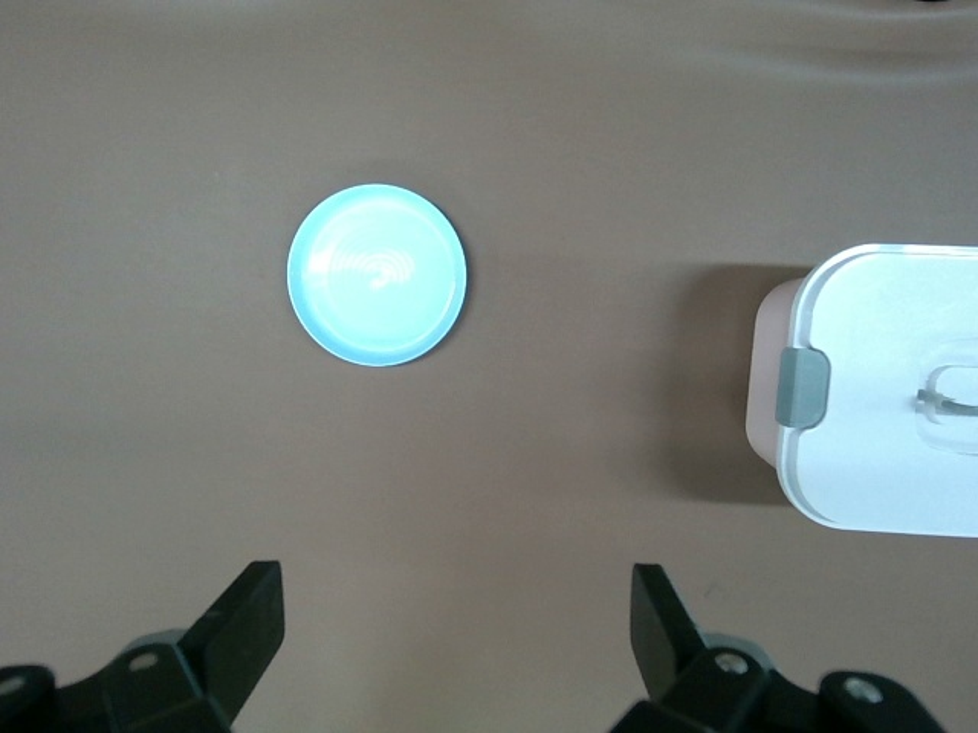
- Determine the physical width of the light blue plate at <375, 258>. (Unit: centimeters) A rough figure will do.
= 18
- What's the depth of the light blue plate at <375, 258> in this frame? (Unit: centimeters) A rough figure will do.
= 62
